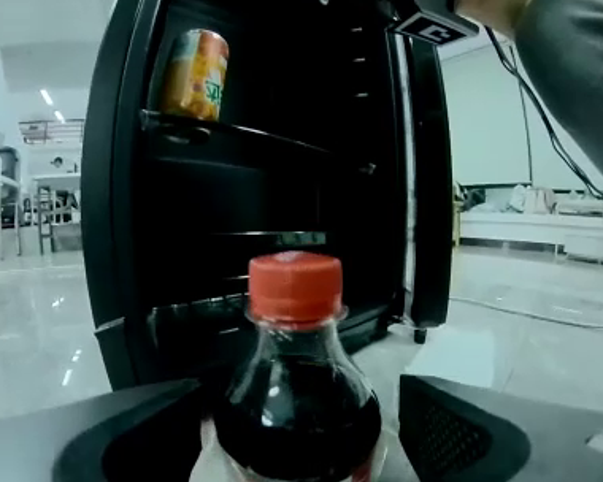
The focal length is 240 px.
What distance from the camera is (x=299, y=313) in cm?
8.5

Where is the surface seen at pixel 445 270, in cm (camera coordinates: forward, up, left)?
(31.3, -4.0, -20.8)

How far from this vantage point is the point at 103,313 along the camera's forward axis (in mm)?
131

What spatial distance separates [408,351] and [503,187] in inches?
111.94

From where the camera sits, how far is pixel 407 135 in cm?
33.2

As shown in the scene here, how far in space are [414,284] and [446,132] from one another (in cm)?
22.6

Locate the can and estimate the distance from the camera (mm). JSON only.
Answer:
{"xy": [192, 75], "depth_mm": 202}

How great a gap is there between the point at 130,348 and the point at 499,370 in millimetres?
405

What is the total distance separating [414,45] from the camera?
11.40 inches

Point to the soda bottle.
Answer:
(295,439)

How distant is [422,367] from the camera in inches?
10.54

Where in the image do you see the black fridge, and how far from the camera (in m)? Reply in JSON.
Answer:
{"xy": [278, 170], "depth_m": 0.383}

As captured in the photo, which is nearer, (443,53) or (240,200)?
(240,200)

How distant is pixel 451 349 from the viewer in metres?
0.305

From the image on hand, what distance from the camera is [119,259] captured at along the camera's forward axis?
0.135m

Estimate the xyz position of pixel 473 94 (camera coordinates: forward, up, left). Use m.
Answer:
(2.301, 1.822, -2.067)

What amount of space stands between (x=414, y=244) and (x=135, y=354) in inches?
13.93

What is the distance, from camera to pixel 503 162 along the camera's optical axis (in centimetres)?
212.5

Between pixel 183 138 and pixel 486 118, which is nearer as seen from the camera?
pixel 183 138

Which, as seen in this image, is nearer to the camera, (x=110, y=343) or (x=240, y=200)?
(x=110, y=343)
